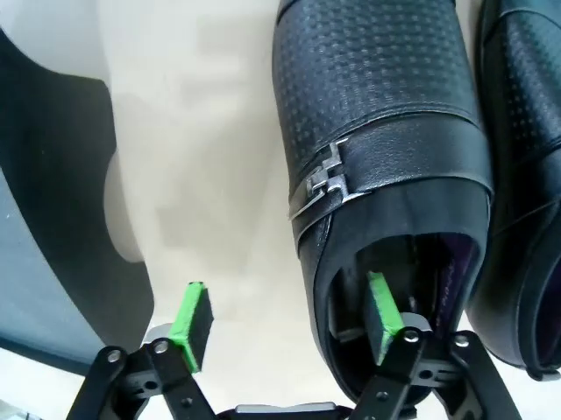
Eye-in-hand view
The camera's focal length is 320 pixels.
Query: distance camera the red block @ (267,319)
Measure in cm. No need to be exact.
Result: I don't see the red block anywhere in the frame.
Query: Give a pixel on a shoe, and its distance along the optical axis in cm.
Result: (377,131), 10 cm
Query: distance camera the point at (535,274)
Measure in cm. No need to be exact.
Result: It's about 11 cm away.
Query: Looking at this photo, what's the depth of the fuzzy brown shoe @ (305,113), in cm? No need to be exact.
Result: This photo doesn't show any fuzzy brown shoe.
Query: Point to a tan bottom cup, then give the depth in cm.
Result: I'd need a view that shows the tan bottom cup, and this one doesn't.
Query: Depth estimate for the point at (485,52), please. Measure in cm. No need to be exact.
Result: 13 cm.
